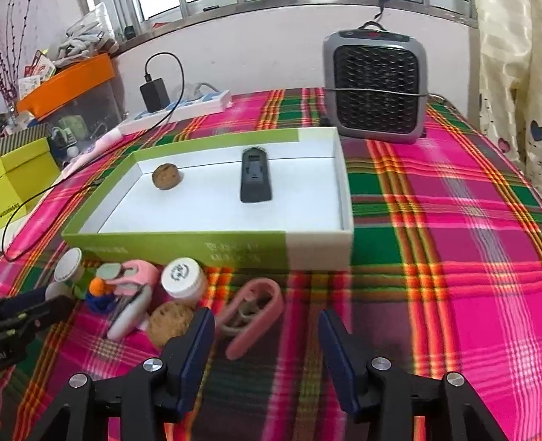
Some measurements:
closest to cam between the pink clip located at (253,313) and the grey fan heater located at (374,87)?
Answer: pink clip
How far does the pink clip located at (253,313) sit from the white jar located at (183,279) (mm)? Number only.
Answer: 48
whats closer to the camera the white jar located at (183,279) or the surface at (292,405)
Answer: surface at (292,405)
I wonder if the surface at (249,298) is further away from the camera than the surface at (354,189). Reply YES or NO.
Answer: NO.
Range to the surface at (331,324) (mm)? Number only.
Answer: 97
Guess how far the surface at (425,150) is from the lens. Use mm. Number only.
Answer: 261
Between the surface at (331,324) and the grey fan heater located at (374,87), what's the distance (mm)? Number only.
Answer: 246
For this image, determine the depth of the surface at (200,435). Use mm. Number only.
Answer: 94
